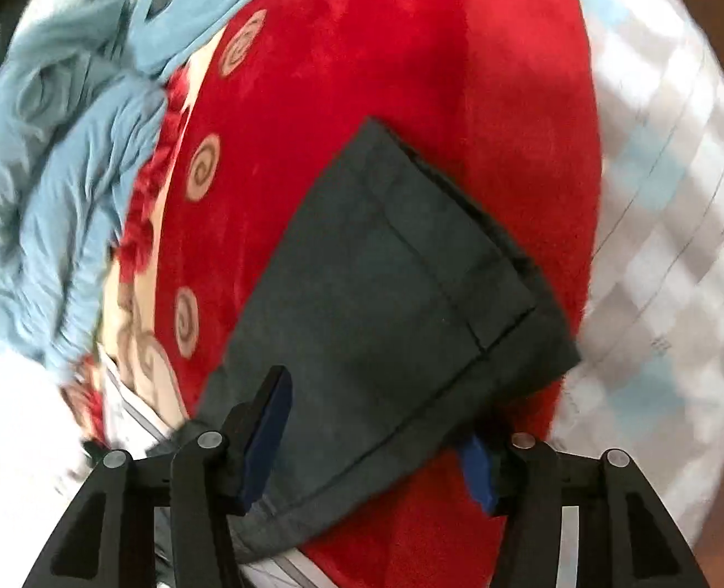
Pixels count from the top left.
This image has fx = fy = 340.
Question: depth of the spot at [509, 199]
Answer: 107 mm

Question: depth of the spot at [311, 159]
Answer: 163 mm

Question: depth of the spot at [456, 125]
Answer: 117 mm

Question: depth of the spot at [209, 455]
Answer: 70 mm

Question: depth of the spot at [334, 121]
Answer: 154 mm

